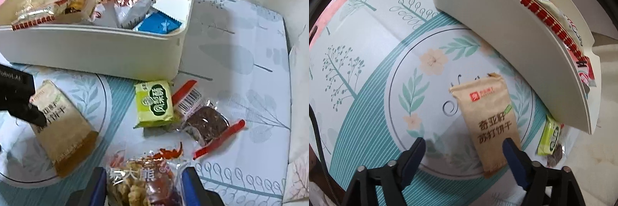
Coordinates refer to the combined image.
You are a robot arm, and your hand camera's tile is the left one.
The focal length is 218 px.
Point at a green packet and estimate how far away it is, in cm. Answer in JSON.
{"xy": [154, 104], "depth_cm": 24.0}
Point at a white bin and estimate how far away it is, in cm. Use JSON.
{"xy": [90, 45], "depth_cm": 23.2}
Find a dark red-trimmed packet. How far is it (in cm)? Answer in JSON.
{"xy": [205, 123], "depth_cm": 22.4}
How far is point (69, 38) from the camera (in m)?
0.230
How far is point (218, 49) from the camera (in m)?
0.303
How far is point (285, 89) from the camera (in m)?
0.263
